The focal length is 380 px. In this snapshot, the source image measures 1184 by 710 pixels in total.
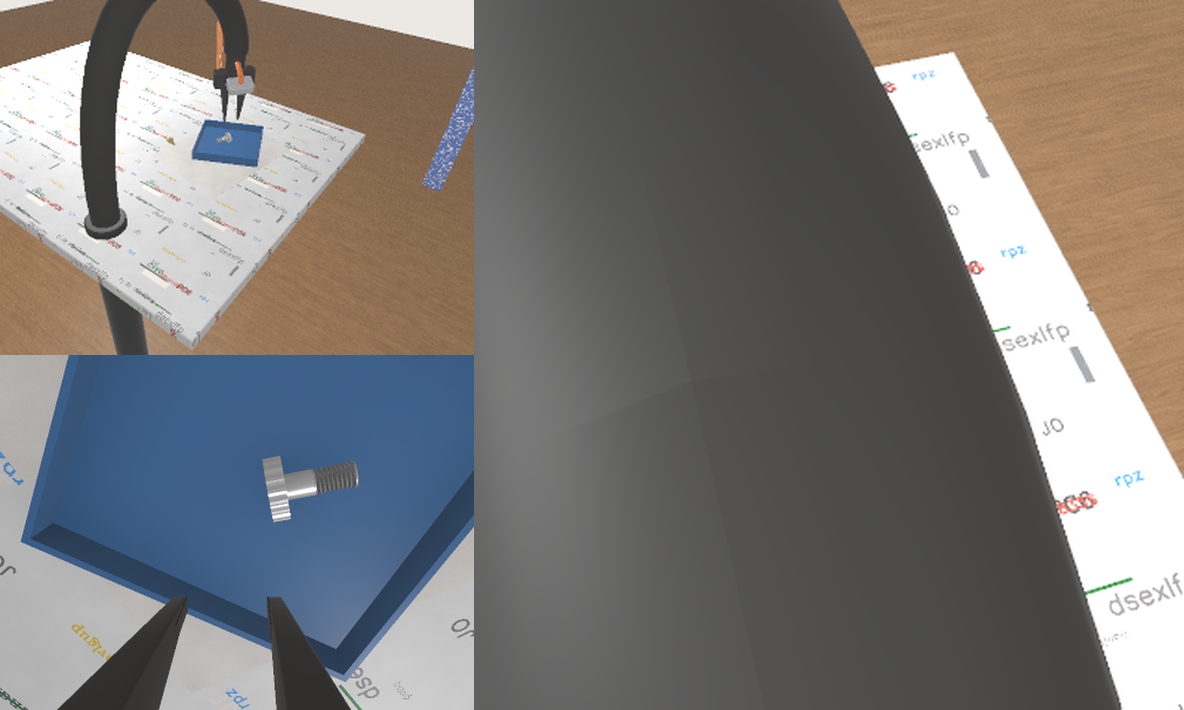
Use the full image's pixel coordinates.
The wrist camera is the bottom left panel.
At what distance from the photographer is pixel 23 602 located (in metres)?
0.226

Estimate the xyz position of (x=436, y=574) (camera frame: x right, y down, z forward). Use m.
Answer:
(0.109, 0.023, 0.206)

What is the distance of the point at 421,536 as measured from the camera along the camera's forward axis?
195 millimetres

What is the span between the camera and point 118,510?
0.199 metres

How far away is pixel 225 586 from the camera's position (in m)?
0.211

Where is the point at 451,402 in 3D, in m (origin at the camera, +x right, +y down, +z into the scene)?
(0.095, -0.057, 0.173)

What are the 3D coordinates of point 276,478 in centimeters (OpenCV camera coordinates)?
(1.6, -2.2, 16.2)

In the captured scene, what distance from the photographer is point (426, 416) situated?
0.175 metres

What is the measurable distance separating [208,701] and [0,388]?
210 millimetres

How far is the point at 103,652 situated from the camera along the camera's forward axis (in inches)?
9.32

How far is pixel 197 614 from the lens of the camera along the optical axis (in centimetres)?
19.3

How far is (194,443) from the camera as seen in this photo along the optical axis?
18.5 cm

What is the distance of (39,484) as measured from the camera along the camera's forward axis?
0.172m
